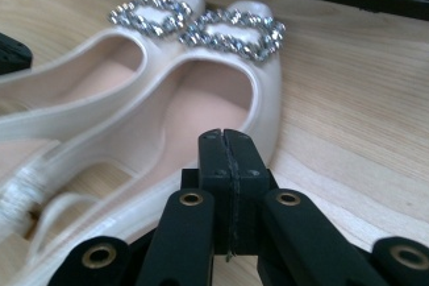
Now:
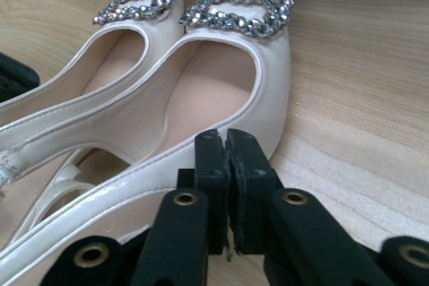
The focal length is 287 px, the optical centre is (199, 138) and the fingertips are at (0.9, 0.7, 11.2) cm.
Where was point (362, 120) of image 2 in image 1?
[344, 140]
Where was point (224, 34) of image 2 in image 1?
[222, 55]
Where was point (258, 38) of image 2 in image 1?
[254, 61]
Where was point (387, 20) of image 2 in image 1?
[368, 48]
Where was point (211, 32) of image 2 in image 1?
[210, 52]
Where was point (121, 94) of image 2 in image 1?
[126, 109]
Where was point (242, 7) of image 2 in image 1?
[238, 29]
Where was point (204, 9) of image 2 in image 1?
[202, 29]
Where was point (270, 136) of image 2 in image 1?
[262, 151]
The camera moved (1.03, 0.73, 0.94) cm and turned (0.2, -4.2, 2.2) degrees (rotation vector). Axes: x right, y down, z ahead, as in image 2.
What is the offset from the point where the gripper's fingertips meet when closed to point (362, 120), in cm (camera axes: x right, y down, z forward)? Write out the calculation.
Same point in image 1: (344, 140)
Lens distortion: small
Without the rotation = (344, 140) rotated by (-0.2, 4.2, -2.2) degrees = (371, 135)
Parallax in y = 135 - 120 = 15 px
Pixels from centre = 135 - 138 = -3 px
Depth = (focal length · move down - pixels from centre · move ahead) / parallax = (287 · 0.73 - (-3) · 0.94) / 15 = (209.51 - (-2.82)) / 15 = 212.33 / 15 = 14.2 cm
Right of the camera = (x - centre x) · depth / focal length = (362 - 199) · 14.2 / 287 = 8.1 cm
Down from the camera = (y - centre y) · depth / focal length = (120 - 138) · 14.2 / 287 = -0.9 cm
Offset = (right, down, depth) - fingertips = (8.1, -0.9, 14.2) - (0.9, 0.7, 11.2) = (7.2, -1.6, 3.0) cm
Would the fingertips close on that exact spot? no
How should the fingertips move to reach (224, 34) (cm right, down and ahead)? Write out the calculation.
Same point in image 1: (222, 55)
Lens distortion: small
Without the rotation = (222, 55) rotated by (-0.2, 4.2, -2.2) degrees = (240, 54)
Parallax in y = 54 - 34 = 20 px
Pixels from centre = 54 - 138 = -84 px
Depth = (focal length · move down - pixels from centre · move ahead) / parallax = (287 · 0.73 - (-84) · 0.94) / 20 = (209.51 - (-78.96)) / 20 = 288.47 / 20 = 14.4 cm
Right of the camera = (x - centre x) · depth / focal length = (224 - 199) · 14.4 / 287 = 1.3 cm
Down from the camera = (y - centre y) · depth / focal length = (34 - 138) · 14.4 / 287 = -5.2 cm
Offset = (right, down, depth) - fingertips = (1.3, -5.2, 14.4) - (0.9, 0.7, 11.2) = (0.4, -5.9, 3.2) cm
Would the fingertips close on that exact spot? no
